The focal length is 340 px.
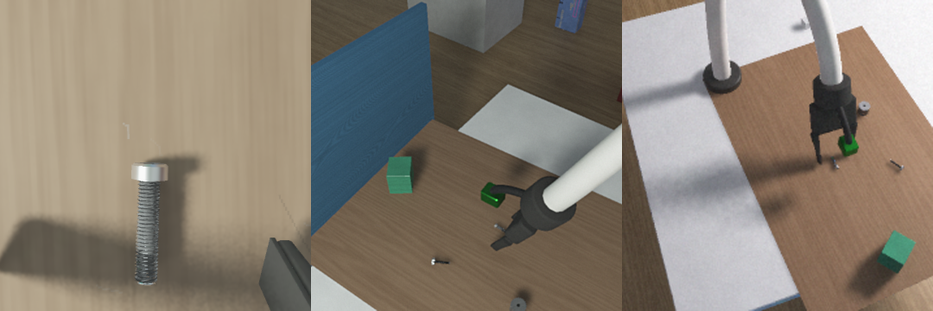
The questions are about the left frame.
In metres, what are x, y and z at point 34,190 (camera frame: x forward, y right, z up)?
(0.088, -0.033, -0.009)

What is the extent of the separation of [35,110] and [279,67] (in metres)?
0.066

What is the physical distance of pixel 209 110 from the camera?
9.3 cm

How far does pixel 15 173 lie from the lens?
8.7 cm

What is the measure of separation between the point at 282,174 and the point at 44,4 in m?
0.078

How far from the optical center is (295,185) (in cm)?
9.6

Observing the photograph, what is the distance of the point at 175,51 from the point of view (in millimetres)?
91

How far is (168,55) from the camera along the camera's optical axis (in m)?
0.091

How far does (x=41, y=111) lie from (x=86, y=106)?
0.46 inches

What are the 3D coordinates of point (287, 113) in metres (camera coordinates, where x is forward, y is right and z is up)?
(0.095, 0.035, 0.011)

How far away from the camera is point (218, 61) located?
92 millimetres

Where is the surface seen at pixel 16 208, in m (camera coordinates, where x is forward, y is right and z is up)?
(0.087, -0.037, -0.014)

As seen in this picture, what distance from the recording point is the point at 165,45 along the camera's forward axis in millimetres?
90

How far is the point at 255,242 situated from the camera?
9.5 cm

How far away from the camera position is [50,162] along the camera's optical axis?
88 mm
